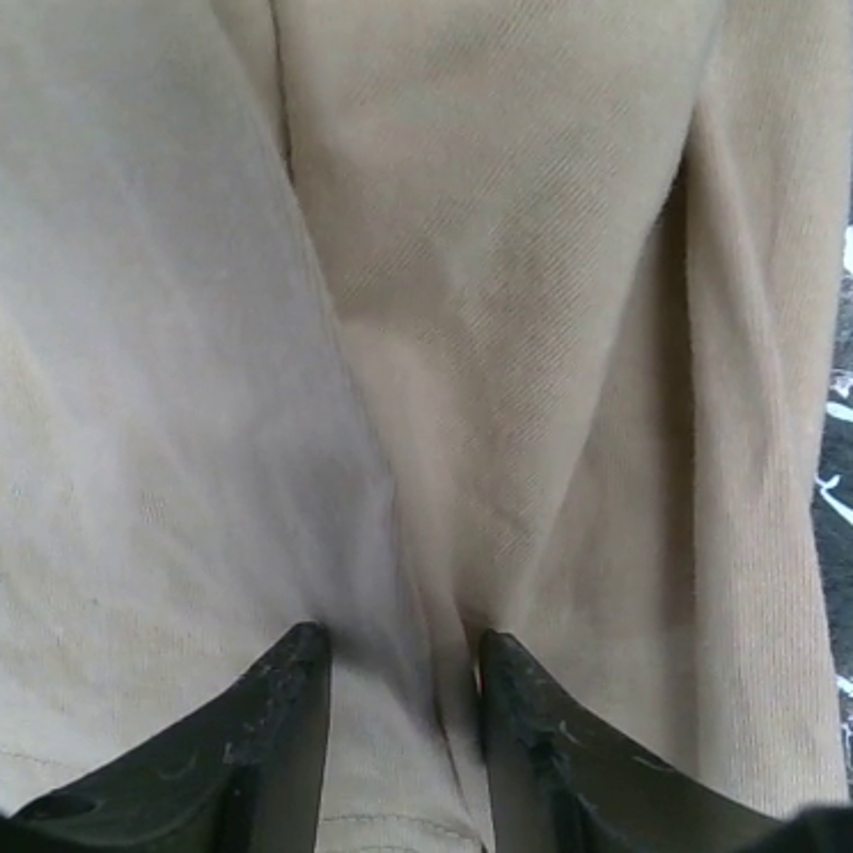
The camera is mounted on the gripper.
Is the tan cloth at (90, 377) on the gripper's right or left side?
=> That's left.
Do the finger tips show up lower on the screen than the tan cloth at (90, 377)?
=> Yes.
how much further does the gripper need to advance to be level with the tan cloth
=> I'd say 0.045 m.
